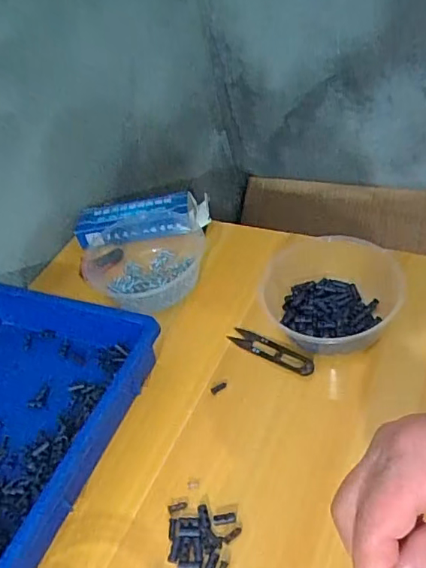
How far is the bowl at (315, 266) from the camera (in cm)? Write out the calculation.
Opposite edges: (261, 291), (405, 291)
Actual size ≈ 15.2 cm
Size in the image = 405 − 261 = 144 px
Focal length ≈ 530 px
Depth = focal length × actual size ÷ size in the image = 530 × 15.2 ÷ 144 = 55.9 cm
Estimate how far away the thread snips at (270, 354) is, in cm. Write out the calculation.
Opposite edges: (228, 335), (312, 373)
Actual size ≈ 9.6 cm
Size in the image = √((312 − 228)² + (373 − 335)²) = 92 px
Depth = focal length × actual size ÷ size in the image = 530 × 9.6 ÷ 92 = 55.3 cm
